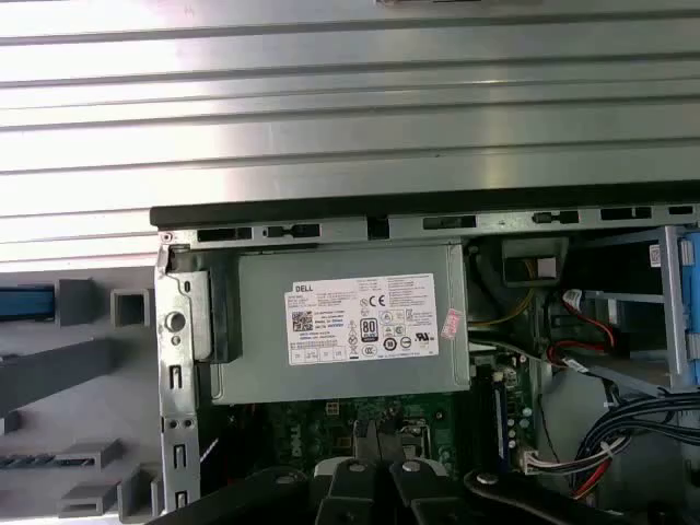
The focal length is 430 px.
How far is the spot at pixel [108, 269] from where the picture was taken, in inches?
Roughly 14.7 inches from the viewpoint.
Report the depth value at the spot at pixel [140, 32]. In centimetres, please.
The spot at pixel [140, 32] sits about 38.3 centimetres away.
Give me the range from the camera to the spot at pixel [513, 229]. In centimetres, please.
The camera is 21.7 centimetres from the spot at pixel [513, 229].
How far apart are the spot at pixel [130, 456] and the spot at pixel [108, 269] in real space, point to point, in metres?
roughly 0.162 metres
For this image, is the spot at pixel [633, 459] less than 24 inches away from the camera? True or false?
true
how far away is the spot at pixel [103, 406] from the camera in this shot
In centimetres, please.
It's 36.8 centimetres away.
